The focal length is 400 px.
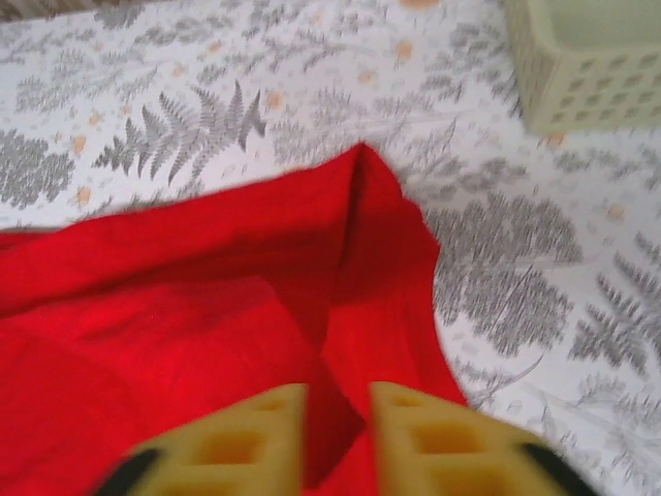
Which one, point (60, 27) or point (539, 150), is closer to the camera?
point (539, 150)

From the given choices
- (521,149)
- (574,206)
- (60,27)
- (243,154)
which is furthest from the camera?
(60,27)

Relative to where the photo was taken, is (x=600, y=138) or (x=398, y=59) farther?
(x=398, y=59)

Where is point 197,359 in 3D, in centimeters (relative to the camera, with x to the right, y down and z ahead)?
(-8.2, 6.7, 24.2)

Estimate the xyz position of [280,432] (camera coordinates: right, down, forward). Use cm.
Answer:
(-0.9, 3.1, 6.8)

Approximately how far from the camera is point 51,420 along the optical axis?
0.850ft

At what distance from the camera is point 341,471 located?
0.22 metres

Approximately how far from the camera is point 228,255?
286mm

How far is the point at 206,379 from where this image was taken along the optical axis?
238 mm

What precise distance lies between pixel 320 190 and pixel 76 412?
0.22 meters

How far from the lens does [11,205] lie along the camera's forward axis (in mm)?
348

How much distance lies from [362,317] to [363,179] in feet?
0.32

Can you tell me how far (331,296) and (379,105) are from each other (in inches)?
6.23

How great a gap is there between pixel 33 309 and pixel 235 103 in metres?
0.22

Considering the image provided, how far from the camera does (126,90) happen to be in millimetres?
376

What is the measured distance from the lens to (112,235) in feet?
0.98

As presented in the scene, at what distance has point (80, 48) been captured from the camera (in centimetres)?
41.2

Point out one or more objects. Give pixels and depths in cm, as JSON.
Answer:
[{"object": "t-shirt", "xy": [207, 310], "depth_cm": 25.4}, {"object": "basket", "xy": [589, 62], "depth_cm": 21.7}]
